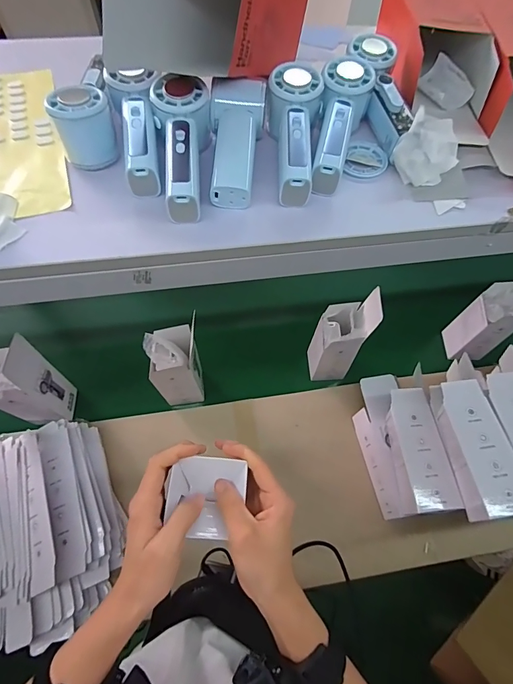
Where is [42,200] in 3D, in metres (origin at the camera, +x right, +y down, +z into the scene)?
(-0.219, -0.144, 0.383)

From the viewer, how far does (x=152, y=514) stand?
1.076 ft

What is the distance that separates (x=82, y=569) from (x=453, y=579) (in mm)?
1277

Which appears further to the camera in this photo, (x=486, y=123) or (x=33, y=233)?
(x=486, y=123)

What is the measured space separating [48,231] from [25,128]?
163 mm

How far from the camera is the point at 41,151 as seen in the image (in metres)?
0.413

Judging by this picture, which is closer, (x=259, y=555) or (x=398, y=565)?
(x=259, y=555)

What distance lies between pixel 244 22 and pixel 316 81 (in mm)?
92

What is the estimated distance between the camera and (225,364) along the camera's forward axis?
1.064 meters

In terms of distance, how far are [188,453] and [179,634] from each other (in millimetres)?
220

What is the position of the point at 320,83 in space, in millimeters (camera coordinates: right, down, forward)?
(67, -271, 394)

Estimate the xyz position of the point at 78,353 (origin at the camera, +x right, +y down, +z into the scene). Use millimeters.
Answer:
(-445, 29, 939)

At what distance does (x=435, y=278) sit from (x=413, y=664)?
127.7cm

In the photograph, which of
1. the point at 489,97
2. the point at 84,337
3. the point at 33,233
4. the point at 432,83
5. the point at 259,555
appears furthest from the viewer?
the point at 84,337

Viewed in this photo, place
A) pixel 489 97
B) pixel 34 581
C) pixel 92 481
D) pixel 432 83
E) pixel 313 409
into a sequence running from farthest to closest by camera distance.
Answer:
pixel 313 409, pixel 92 481, pixel 34 581, pixel 432 83, pixel 489 97

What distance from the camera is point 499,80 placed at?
0.399 meters

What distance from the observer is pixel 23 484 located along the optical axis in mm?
594

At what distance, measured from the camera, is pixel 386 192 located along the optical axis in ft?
1.338

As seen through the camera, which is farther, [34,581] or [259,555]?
[34,581]

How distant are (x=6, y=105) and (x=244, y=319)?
67.9 centimetres

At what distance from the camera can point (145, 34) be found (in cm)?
34.2

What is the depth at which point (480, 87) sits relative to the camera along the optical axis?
43.7cm

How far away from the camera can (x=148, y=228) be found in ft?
1.241
